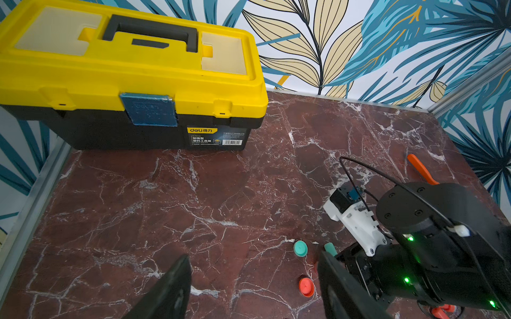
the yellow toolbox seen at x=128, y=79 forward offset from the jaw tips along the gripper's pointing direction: 190 mm
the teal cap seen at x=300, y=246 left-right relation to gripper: right
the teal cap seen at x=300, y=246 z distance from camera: 348 mm
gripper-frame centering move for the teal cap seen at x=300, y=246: 89 mm to the right, 212 mm down
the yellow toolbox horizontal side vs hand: left
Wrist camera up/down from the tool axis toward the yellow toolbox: up
